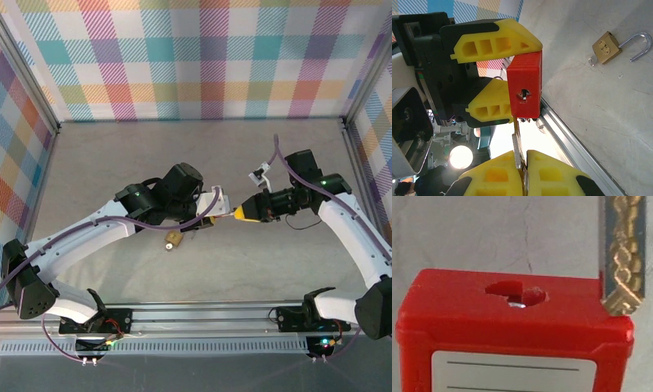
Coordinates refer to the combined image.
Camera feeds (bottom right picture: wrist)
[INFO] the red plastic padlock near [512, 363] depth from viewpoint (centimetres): 6.4
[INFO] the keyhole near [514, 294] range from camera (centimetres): 7.4
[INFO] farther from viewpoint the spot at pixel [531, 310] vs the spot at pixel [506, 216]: spot at pixel [506, 216]
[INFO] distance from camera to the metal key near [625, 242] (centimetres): 6.4
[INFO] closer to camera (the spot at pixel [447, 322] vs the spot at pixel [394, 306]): spot at pixel [447, 322]
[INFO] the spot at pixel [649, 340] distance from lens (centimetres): 29.2
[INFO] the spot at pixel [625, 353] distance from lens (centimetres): 6.4
